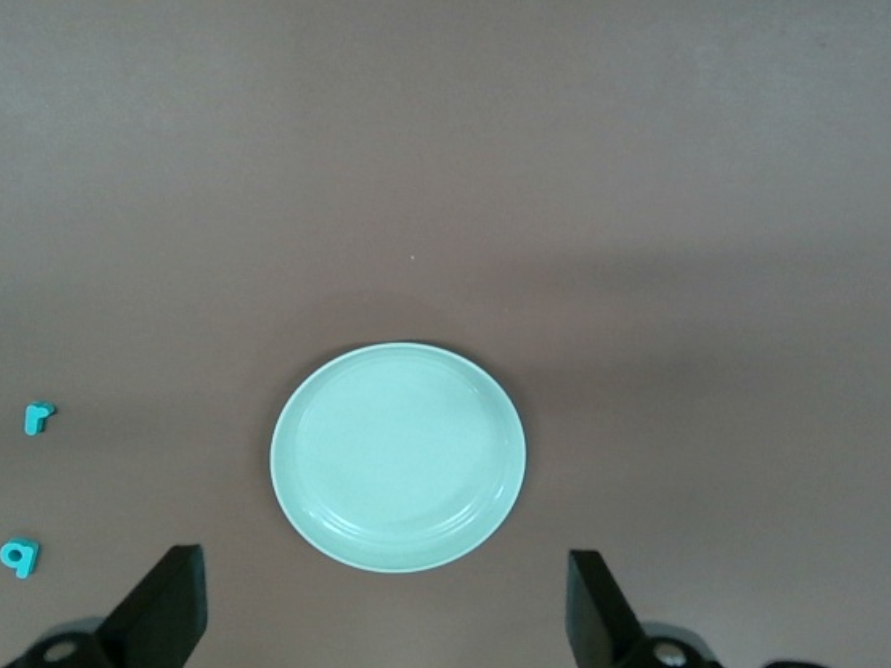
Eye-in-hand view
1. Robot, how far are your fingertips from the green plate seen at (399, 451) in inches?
approx. 13.4 inches
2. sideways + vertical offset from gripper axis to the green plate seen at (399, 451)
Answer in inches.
0.5 inches left, then 2.8 inches down
